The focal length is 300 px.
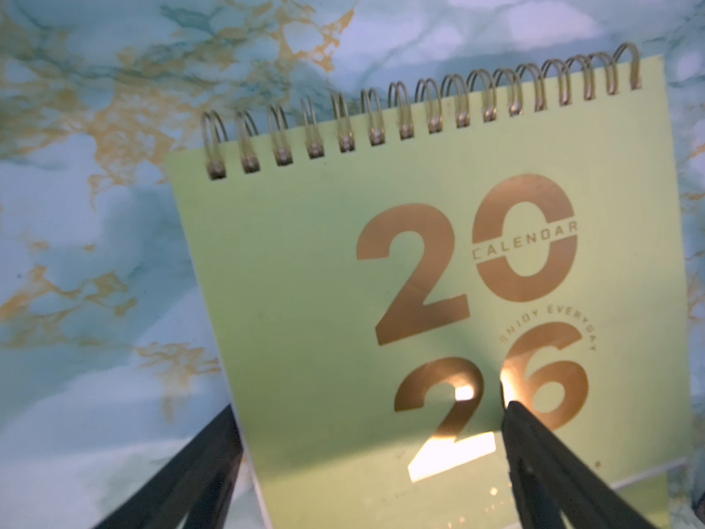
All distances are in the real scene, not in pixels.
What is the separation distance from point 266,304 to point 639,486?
0.17m

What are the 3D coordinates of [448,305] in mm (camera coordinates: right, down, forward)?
(32, 12, 98)

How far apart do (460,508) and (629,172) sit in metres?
0.13

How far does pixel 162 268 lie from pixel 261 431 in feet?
0.18

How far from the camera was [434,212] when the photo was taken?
0.09m

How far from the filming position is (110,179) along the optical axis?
0.09 metres

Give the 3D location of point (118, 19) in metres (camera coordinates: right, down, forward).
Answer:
(-0.063, -0.062, 0.082)

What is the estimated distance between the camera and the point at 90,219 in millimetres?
89

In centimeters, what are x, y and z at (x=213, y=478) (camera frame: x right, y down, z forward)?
(-3.7, 5.3, 8.5)

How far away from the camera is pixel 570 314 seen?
0.338 feet

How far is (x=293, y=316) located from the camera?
0.09m

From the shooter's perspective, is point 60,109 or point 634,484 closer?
point 60,109

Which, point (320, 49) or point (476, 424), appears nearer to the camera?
point (320, 49)

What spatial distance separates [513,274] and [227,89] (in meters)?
0.10

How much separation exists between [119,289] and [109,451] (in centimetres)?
4.8

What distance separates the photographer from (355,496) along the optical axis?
0.11 metres

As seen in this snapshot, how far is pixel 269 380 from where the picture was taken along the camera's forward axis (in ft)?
0.32

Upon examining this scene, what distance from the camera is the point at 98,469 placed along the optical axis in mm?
101

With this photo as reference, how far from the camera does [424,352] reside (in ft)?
0.33

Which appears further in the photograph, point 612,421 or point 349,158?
point 612,421

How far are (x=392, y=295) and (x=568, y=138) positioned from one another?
7.4cm
